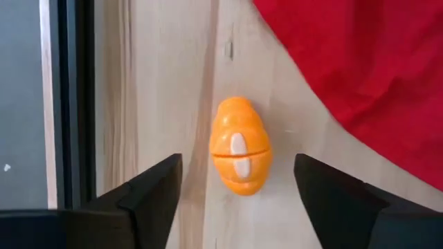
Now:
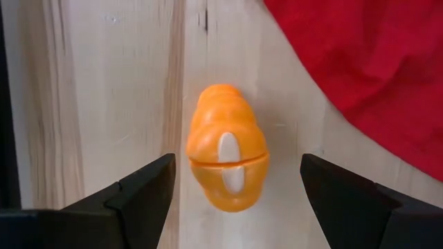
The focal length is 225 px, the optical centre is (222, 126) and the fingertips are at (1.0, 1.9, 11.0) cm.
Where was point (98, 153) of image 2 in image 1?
[149, 146]
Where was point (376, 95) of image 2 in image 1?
[370, 110]
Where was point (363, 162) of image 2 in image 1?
[361, 165]
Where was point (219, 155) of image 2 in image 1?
[231, 149]
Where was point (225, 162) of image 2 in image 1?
[236, 154]
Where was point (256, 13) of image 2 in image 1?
[271, 45]
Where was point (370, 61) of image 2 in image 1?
[363, 82]
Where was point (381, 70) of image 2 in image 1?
[372, 89]
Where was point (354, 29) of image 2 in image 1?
[348, 57]
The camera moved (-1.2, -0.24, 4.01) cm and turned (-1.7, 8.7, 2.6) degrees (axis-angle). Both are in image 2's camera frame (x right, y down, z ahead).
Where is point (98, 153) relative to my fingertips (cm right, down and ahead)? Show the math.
In image 1: (149, 146)
Lens distortion: small, but the shift is too small to rely on once the turn is undone
Depth ≈ 13.4 cm
Right of the camera = (x − centre x) × depth / focal length = (98 − 222) × 13.4 / 225 = -7.4 cm
Down from the camera = (y − centre y) × depth / focal length = (153 − 126) × 13.4 / 225 = 1.6 cm
From the fingertips = (right, down, depth) − fingertips = (-7.4, 1.6, 13.4) − (1.0, 1.9, 11.0) = (-8.4, -0.3, 2.4) cm
Is that point where the fingertips would close? no
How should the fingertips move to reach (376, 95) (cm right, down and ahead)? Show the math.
In image 1: (370, 110)
Lens distortion: small
With the camera's turn undone = (370, 110) rotated by (1.7, -8.7, -2.6) degrees = (325, 99)
Shift in x = 325 − 376 = -51 px
Pixels from centre = 325 − 222 = 103 px
Depth = (focal length × move right − pixels from centre × move ahead) / shift = (225 × (-1.2) − 103 × 4.01) / (-51) = (-270 − 413.03) / (-51) = -683.03 / (-51) = 13.4 cm
Right of the camera = (x − centre x) × depth / focal length = (376 − 222) × 13.4 / 225 = 9.2 cm
Down from the camera = (y − centre y) × depth / focal length = (95 − 126) × 13.4 / 225 = -1.8 cm
From the fingertips = (right, down, depth) − fingertips = (9.2, -1.8, 13.4) − (1.0, 1.9, 11.0) = (8.2, -3.7, 2.4) cm
Is that point where the fingertips would close? no
